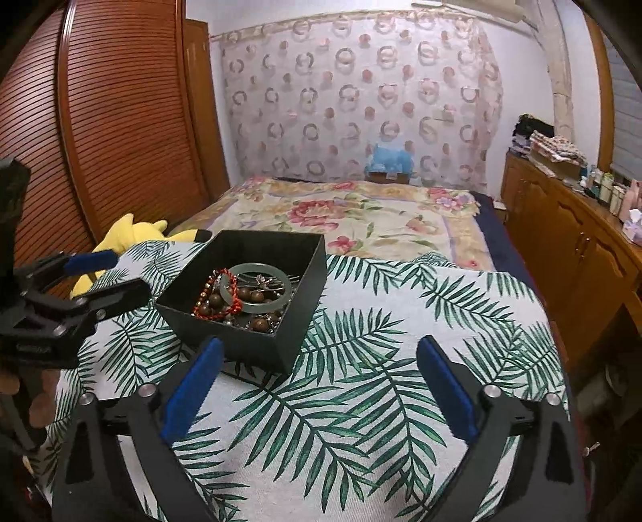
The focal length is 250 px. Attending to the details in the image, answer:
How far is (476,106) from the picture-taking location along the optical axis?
49.42 inches

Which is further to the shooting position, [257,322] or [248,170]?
[248,170]

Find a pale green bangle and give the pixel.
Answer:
(257, 309)

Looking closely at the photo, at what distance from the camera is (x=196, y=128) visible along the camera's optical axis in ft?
3.521

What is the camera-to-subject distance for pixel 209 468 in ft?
0.407

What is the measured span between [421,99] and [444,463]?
6.675 ft

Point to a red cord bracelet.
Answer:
(224, 276)

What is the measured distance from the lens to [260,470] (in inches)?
4.96

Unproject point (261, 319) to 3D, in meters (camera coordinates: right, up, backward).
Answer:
(-0.050, -0.041, -0.206)

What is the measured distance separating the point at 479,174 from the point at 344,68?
1340mm

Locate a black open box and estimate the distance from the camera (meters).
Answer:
[305, 289], 0.203 meters

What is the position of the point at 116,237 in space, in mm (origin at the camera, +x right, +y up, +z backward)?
(-594, 97, -540)

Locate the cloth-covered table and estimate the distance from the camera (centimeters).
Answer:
(401, 361), 18.7 centimeters

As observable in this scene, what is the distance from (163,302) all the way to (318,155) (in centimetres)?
199.1

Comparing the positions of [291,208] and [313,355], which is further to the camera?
[291,208]

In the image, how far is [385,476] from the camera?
0.382 ft

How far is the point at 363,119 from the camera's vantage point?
1648mm

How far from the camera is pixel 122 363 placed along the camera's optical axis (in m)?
0.195

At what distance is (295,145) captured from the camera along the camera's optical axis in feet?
6.231

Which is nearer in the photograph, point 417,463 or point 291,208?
point 417,463

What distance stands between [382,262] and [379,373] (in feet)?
0.474
